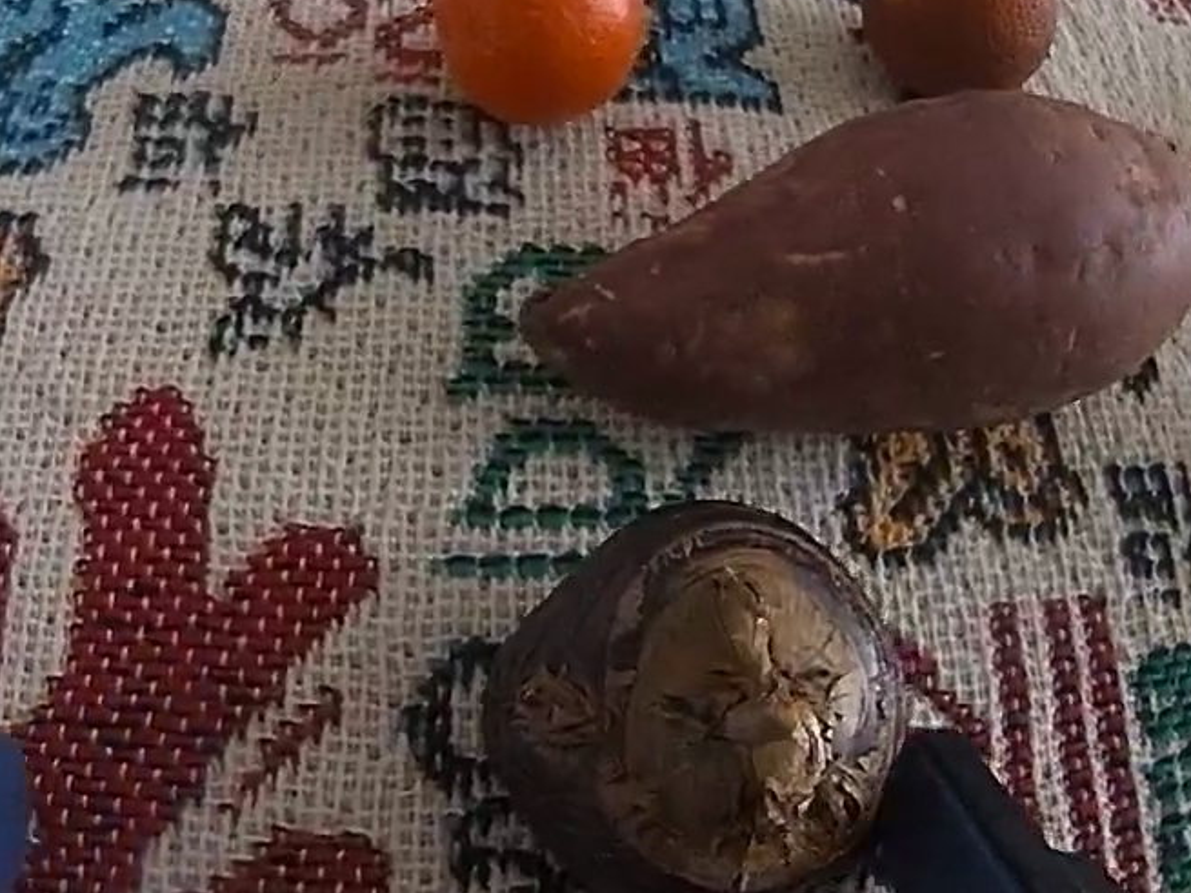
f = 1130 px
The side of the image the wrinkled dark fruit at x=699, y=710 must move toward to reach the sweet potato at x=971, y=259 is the right.
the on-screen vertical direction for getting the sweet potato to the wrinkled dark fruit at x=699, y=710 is down
